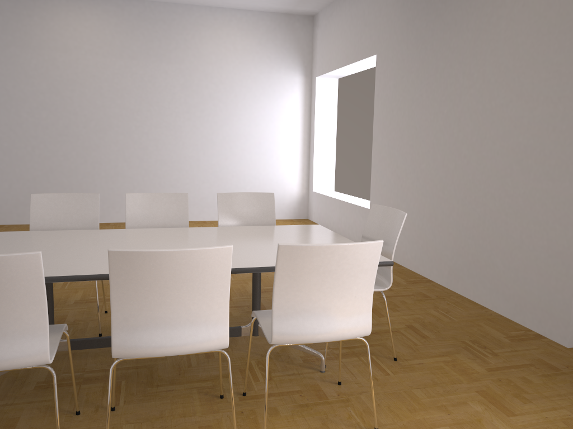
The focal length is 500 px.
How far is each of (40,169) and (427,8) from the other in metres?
6.00

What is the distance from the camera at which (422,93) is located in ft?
16.8

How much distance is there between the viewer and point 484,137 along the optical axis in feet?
13.7

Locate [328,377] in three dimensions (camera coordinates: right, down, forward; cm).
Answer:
(24, 100, 286)

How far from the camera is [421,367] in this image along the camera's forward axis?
3011mm

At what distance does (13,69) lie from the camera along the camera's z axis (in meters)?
7.36

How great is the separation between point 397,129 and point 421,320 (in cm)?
253

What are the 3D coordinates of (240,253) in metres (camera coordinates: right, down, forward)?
(-0.26, 0.28, 2.75)

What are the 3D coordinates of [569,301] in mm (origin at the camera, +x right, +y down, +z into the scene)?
(1909, 656, 3342)

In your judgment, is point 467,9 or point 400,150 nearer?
point 467,9

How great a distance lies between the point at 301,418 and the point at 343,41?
19.3 feet

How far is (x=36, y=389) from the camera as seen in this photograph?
8.70ft

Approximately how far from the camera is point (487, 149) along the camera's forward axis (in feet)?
13.6

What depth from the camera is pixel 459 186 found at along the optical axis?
178 inches

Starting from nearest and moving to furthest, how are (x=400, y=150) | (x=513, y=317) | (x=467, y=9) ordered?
(x=513, y=317), (x=467, y=9), (x=400, y=150)

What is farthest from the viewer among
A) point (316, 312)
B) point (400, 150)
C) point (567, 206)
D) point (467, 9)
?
point (400, 150)

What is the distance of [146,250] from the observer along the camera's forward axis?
1.86 m

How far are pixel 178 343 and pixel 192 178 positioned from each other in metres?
6.41

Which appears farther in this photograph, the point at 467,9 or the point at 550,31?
the point at 467,9

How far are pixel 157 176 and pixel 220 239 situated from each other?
5.28 meters

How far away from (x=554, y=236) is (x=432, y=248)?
1.57 m

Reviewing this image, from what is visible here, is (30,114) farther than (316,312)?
Yes

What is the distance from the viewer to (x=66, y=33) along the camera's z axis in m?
7.48
